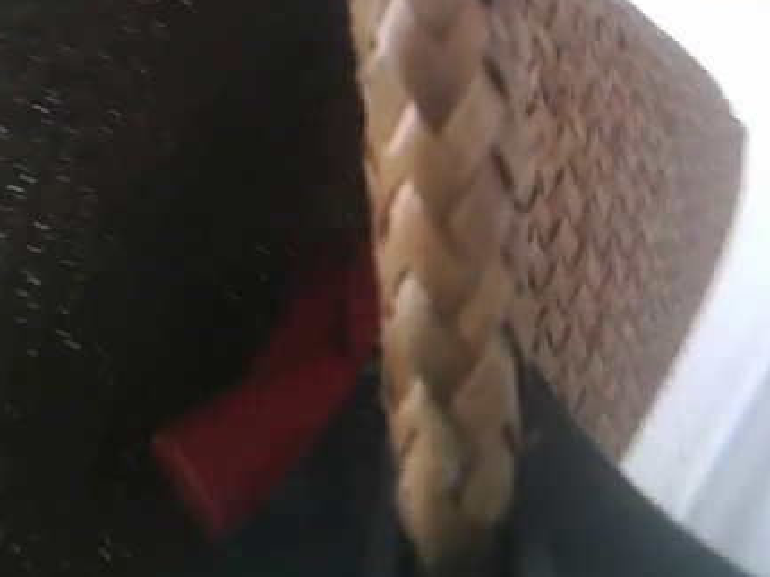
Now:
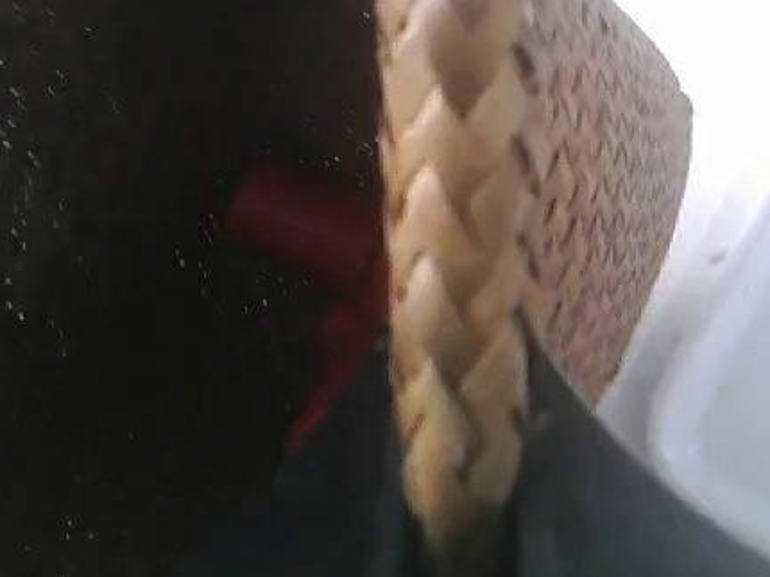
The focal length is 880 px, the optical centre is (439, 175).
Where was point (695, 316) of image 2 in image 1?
hidden
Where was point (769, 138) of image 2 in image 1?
[731, 375]
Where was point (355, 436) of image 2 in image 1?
on the gripper
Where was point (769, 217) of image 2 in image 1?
[731, 451]
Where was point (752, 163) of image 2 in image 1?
[717, 398]
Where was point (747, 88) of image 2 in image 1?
[712, 325]
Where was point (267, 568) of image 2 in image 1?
on the gripper
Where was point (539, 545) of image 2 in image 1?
on the gripper
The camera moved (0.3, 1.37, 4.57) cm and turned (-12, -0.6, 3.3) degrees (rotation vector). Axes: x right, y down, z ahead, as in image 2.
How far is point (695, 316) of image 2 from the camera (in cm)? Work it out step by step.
Same point in image 1: hidden, so can't triangulate
Depth by eye ≈ 36.3 cm
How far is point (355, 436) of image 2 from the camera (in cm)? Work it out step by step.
Same point in image 1: it moves with the camera, so can't triangulate
Depth by eye ≈ 8.9 cm
